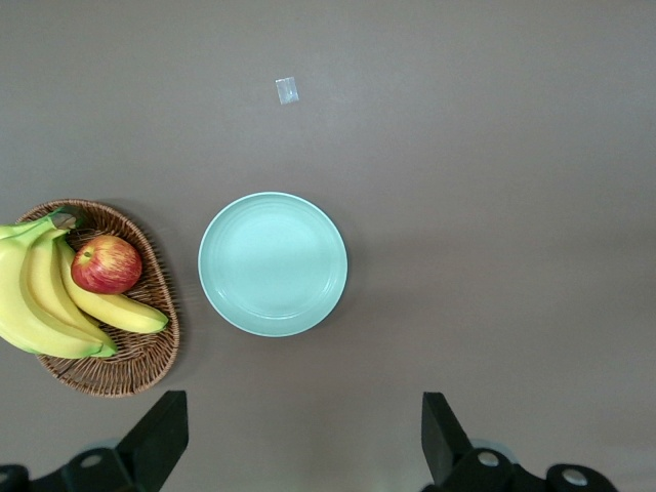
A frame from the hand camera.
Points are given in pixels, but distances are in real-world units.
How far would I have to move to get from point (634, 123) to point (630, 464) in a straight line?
about 51.8 centimeters

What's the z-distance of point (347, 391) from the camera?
about 59.1 centimeters

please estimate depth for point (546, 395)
about 59.6 centimeters

